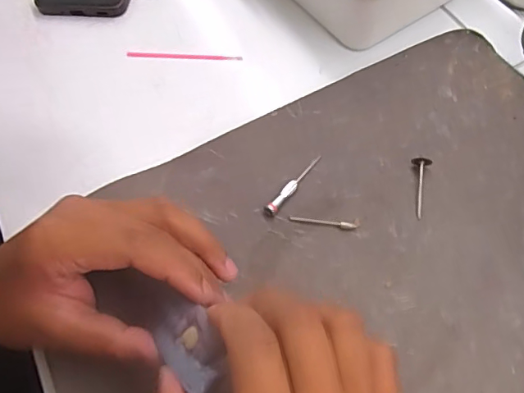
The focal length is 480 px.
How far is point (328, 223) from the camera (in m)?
0.33
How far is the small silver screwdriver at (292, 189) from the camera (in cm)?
34.0
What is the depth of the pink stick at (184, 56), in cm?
41.1
